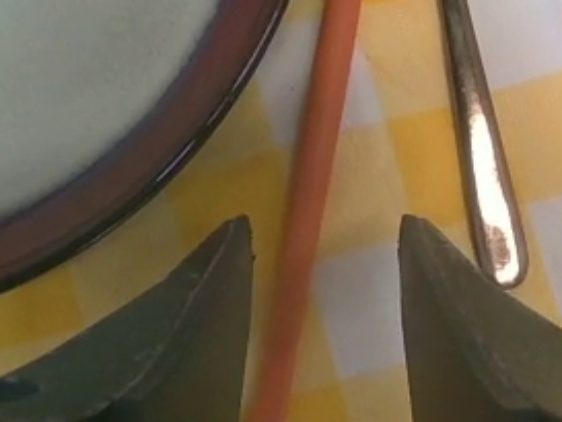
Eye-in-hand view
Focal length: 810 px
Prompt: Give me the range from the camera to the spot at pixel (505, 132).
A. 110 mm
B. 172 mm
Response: B.

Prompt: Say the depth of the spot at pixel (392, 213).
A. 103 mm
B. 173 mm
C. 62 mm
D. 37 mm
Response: B.

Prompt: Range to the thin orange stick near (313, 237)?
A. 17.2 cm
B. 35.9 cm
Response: A.

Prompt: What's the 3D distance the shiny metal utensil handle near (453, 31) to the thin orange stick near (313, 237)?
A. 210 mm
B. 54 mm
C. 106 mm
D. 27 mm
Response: B.

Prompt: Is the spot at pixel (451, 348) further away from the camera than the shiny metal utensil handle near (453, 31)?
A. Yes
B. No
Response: B.

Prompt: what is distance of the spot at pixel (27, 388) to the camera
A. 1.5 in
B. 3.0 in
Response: B.

